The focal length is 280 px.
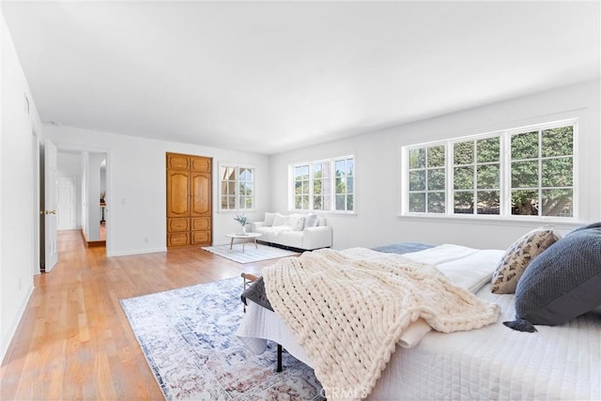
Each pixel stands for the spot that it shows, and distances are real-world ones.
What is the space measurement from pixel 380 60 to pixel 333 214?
392cm

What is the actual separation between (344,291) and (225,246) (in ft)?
19.1

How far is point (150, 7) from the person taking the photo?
1.97m

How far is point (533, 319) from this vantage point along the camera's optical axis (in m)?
1.09

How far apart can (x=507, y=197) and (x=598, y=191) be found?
2.85 feet

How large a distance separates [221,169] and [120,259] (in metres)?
3.09

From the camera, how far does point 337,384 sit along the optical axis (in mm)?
1114

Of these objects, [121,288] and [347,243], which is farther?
[347,243]

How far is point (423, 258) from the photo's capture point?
217 cm

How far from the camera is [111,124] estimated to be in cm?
495

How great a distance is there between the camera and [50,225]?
438cm

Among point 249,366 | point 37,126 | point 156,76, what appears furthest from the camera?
point 37,126

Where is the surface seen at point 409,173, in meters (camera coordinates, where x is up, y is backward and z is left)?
(0.48, -4.90, -1.94)

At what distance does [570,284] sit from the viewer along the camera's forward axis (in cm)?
102

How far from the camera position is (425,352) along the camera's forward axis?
991 millimetres

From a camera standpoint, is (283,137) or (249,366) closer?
(249,366)

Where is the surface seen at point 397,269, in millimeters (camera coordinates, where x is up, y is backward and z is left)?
(-375, -1492, -525)

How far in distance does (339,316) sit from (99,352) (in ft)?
6.31

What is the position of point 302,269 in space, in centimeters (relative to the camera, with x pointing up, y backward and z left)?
(-42, -168, -1)

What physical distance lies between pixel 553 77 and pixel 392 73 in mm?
1804

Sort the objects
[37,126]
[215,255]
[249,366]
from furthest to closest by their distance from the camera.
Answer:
[215,255] → [37,126] → [249,366]

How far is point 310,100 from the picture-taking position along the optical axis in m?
3.71
